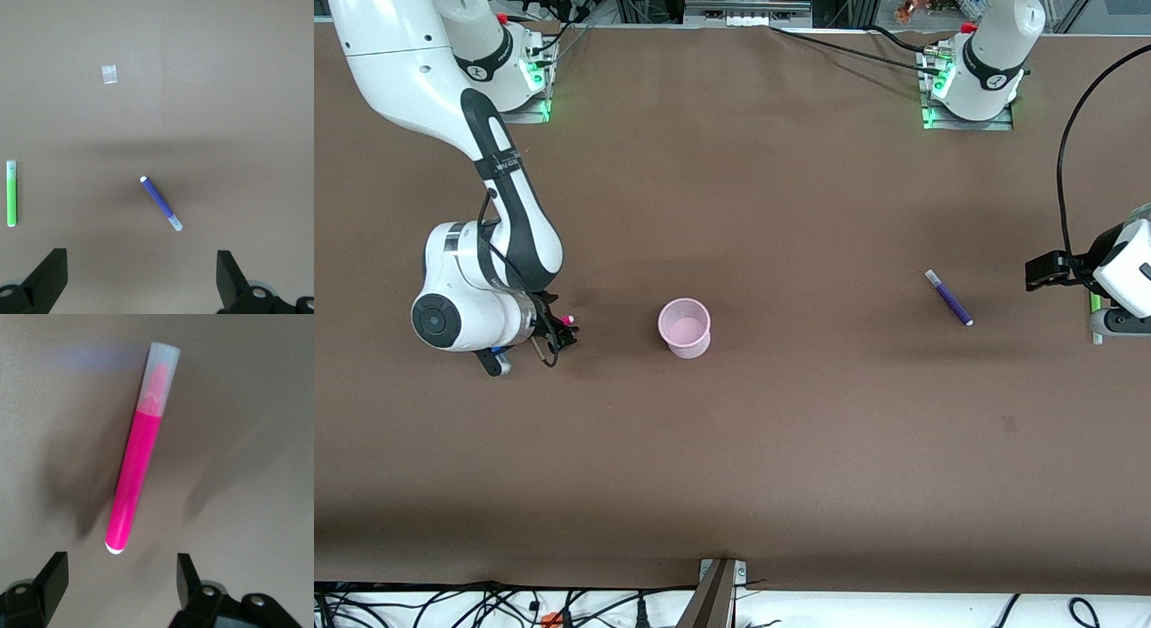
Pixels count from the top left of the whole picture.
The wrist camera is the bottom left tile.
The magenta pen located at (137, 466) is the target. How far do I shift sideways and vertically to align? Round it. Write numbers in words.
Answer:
one centimetre to the right, six centimetres up
